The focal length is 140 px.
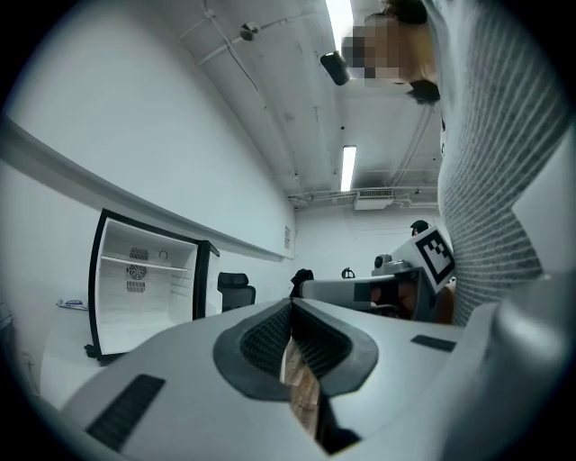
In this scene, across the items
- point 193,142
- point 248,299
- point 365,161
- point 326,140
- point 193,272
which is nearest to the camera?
point 193,272

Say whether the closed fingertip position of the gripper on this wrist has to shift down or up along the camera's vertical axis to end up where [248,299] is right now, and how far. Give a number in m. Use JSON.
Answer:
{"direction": "down", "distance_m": 0.727}

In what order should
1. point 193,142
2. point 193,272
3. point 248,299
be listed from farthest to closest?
point 248,299 → point 193,142 → point 193,272

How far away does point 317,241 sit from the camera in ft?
13.129

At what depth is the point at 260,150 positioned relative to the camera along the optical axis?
89.75 inches

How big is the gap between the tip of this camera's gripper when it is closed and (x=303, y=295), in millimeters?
38

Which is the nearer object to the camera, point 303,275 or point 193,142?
point 193,142

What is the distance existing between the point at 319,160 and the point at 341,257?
8.599 feet

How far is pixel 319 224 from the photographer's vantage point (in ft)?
13.491

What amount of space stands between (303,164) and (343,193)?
1.475m

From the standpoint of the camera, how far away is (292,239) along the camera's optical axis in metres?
4.004

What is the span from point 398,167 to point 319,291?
391.7 centimetres

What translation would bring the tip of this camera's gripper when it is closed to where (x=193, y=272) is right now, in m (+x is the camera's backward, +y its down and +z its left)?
(-0.398, 0.133, 0.416)

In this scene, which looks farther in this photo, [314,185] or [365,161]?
[314,185]

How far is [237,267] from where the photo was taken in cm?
182.4

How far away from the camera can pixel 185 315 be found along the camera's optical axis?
0.464 meters

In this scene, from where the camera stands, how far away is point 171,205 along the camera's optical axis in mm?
875

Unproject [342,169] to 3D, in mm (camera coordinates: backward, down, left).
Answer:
(-2203, -1062, -966)

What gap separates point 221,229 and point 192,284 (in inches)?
40.60

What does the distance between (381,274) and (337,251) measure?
3.843 meters

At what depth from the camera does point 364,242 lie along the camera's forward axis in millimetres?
3555

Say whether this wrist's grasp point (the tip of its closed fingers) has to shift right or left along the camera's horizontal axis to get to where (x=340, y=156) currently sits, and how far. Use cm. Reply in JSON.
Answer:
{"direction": "right", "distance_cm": 108.7}

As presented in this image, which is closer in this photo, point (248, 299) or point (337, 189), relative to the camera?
point (248, 299)

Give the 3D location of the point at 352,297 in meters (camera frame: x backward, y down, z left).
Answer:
(-0.119, 0.068, -0.064)

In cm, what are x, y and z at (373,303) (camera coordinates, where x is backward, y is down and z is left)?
(-11.3, 7.5, -8.5)

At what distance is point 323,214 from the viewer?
4.167 m

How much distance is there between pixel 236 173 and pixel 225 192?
366mm
